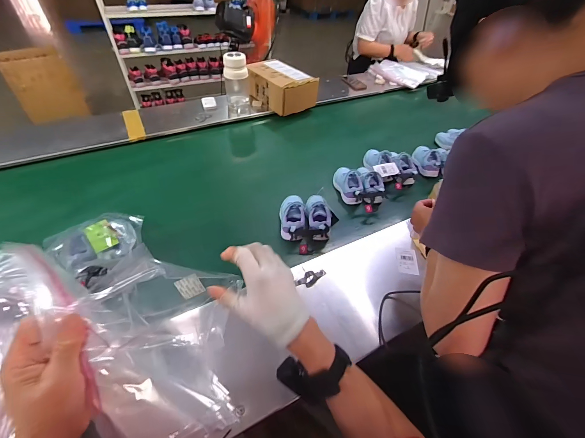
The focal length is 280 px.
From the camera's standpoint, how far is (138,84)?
2.086 meters

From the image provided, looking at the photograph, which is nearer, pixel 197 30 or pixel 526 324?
pixel 526 324

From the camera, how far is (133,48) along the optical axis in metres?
1.918

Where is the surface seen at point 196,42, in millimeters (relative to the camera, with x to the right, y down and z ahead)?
(-699, -1288, 2031)

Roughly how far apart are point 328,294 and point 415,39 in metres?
1.820

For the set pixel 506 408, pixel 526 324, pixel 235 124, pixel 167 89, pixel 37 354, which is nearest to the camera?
pixel 37 354

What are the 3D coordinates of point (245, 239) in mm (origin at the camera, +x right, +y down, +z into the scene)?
(-136, 58, 801)

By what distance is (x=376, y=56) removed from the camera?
164.1 centimetres

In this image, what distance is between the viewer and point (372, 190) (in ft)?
2.765

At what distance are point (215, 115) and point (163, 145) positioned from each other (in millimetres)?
261

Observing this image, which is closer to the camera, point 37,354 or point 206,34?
point 37,354

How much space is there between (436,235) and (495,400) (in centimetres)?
24.9

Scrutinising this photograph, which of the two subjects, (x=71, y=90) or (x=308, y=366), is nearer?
(x=308, y=366)

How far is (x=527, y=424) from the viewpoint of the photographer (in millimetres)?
341

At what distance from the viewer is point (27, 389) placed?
236 millimetres

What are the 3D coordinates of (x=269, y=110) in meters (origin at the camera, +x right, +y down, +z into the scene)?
(-0.103, -0.483, 1.239)

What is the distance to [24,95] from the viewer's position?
77.96 inches

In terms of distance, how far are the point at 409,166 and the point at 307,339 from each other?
2.545ft

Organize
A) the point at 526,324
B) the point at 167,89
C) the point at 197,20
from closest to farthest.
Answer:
1. the point at 526,324
2. the point at 197,20
3. the point at 167,89

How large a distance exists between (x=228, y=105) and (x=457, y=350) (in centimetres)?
117.0

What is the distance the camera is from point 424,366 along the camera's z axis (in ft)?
1.551

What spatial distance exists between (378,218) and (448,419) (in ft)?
1.750

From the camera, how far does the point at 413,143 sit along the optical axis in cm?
104.2
